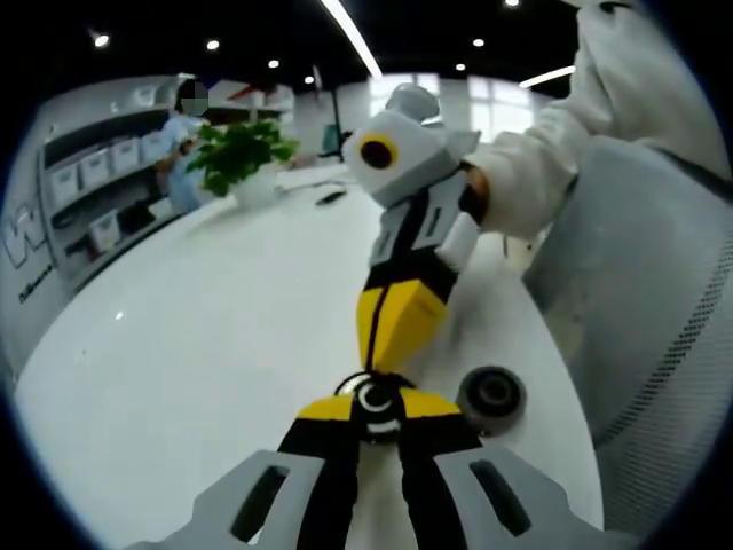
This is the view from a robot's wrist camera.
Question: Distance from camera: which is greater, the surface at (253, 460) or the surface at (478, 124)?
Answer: the surface at (478, 124)

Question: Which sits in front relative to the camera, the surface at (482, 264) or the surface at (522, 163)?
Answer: the surface at (522, 163)

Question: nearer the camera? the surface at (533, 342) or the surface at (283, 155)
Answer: the surface at (533, 342)

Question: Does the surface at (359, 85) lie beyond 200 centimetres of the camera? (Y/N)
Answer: Y

